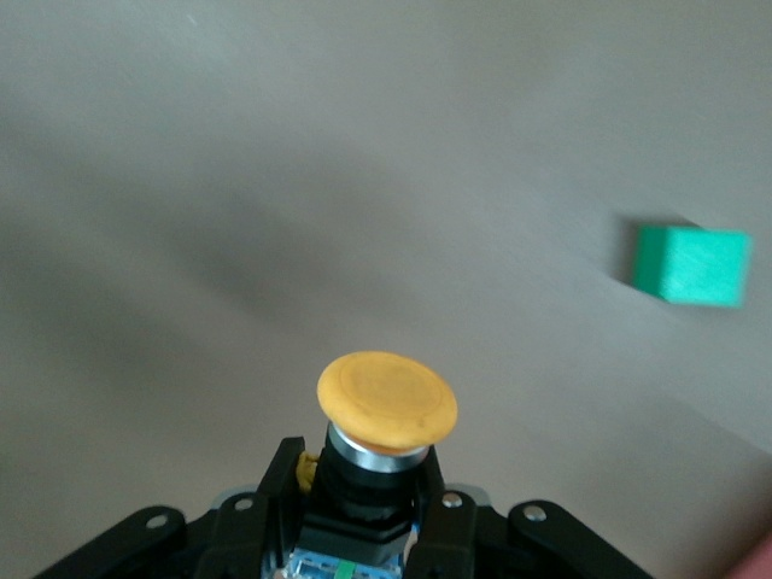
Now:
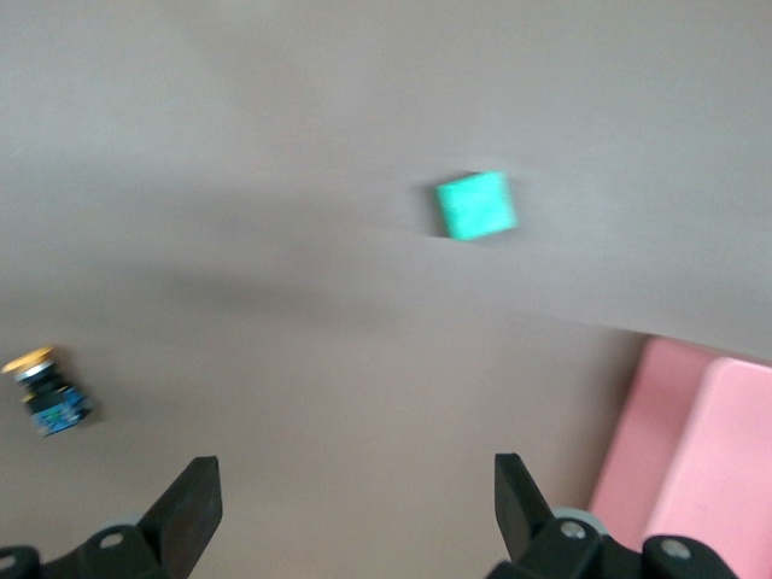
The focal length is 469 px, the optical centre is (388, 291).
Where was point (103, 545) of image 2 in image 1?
on the gripper
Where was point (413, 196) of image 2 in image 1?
[611, 226]
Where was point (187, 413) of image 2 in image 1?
[259, 372]
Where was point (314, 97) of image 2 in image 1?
[545, 72]
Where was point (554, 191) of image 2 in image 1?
out of view
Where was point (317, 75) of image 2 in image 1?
[560, 48]
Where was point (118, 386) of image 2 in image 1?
[196, 316]
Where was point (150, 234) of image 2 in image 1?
[297, 162]
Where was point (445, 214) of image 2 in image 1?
[640, 259]
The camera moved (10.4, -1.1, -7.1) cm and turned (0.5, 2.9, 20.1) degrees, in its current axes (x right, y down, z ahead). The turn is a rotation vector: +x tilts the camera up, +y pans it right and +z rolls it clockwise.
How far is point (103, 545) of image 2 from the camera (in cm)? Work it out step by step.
Same point in image 1: it moves with the camera, so can't triangulate
Depth by eye ≈ 10.0 cm
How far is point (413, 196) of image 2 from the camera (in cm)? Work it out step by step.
Same point in image 1: (611, 226)
Lens distortion: small
Without the rotation = (611, 226) rotated by (-0.5, -2.9, -20.1) degrees = (549, 164)
Parallax in x = 549 - 413 = 136 px
Pixels from centre = 549 - 388 = 161 px
Depth = (focal length * move right - pixels from centre * move ahead) / parallax = (469 * 10.4 - 161 * (-7.1)) / 136 = (4877.6 - (-1143.1)) / 136 = 6020.7 / 136 = 44.3 cm
